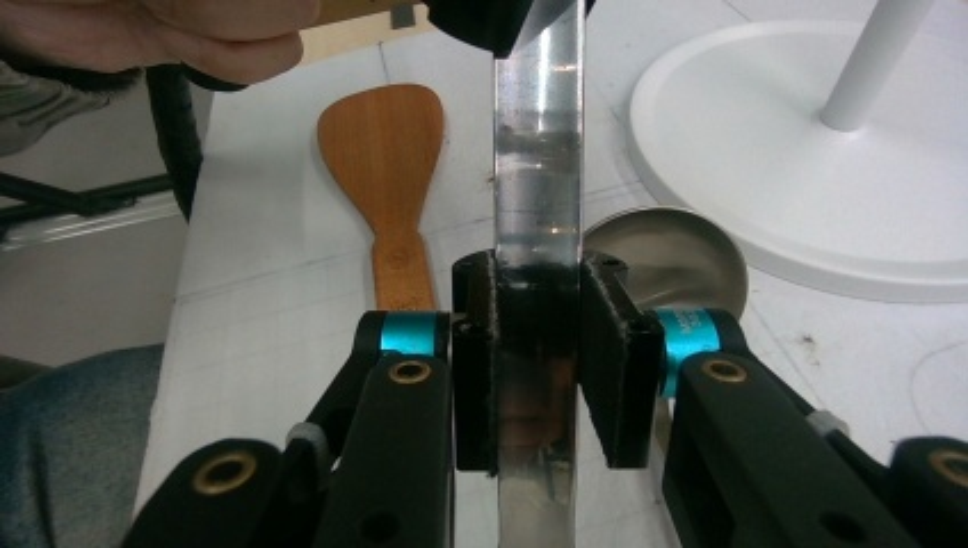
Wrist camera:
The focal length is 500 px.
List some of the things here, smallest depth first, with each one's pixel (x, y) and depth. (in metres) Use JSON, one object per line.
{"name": "metal ladle", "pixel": [674, 256], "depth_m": 0.165}
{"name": "white round stand", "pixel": [727, 126], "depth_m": 0.258}
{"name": "wooden spatula", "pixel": [382, 144], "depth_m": 0.281}

